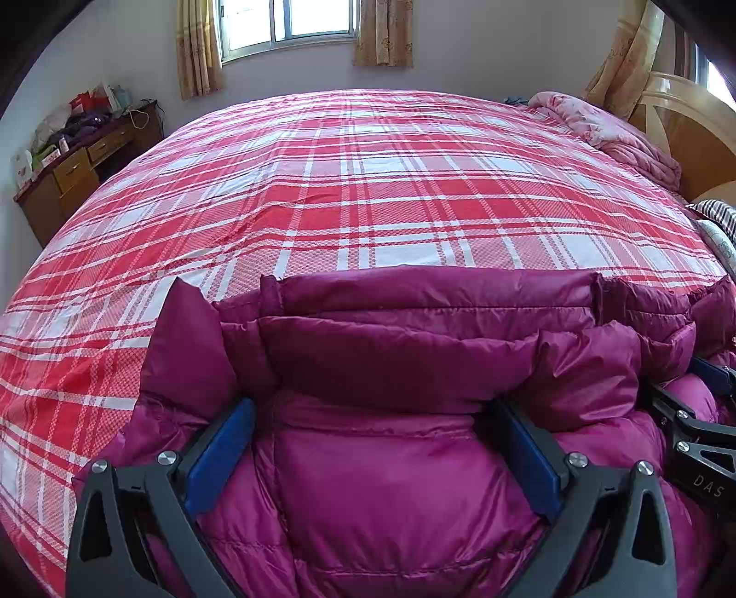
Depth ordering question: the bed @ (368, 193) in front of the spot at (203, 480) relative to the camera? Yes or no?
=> No.
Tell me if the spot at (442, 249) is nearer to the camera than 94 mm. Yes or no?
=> No.
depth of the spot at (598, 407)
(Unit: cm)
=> 8.0 cm.
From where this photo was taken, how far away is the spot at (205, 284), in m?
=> 0.160 m.
